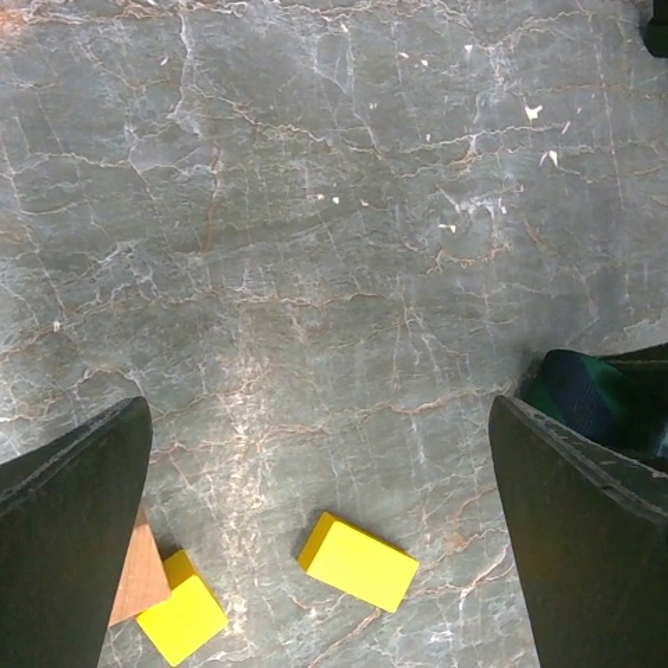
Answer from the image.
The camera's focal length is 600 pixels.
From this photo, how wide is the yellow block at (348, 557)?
approximately 2.5cm

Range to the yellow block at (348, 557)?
approximately 25.6cm

